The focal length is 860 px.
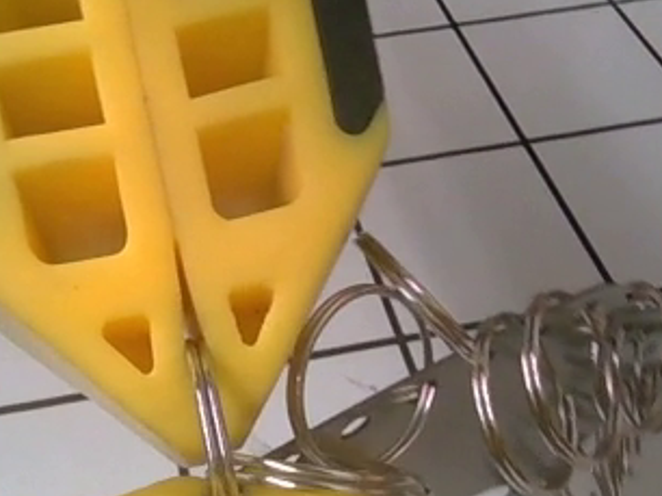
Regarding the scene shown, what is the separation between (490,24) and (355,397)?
0.263m

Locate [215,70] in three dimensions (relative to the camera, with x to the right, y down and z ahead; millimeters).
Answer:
(-13, -20, 94)

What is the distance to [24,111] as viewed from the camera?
3.48 inches

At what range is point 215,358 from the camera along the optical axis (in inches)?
3.46

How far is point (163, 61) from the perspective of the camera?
0.285 ft

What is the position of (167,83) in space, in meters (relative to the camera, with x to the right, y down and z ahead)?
(-0.017, -0.017, 0.087)

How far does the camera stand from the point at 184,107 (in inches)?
3.44

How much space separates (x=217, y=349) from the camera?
0.289 feet

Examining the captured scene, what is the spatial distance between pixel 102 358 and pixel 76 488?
0.853 ft

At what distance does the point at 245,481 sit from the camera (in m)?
0.087

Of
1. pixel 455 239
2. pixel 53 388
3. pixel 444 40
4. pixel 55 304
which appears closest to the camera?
pixel 55 304

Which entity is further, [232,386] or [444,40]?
[444,40]

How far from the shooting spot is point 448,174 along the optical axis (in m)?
0.437

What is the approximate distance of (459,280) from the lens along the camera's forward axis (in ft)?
1.303

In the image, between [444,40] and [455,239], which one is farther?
[444,40]

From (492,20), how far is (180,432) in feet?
1.546

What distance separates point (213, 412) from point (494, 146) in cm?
38.5

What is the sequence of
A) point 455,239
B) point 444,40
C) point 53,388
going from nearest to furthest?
point 53,388
point 455,239
point 444,40

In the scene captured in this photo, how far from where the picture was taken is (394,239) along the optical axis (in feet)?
1.340

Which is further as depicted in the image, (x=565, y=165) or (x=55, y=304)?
(x=565, y=165)

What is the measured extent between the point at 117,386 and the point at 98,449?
263 mm

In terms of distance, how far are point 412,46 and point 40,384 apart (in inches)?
11.22

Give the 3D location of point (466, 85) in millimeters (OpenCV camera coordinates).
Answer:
(73, -90, 481)
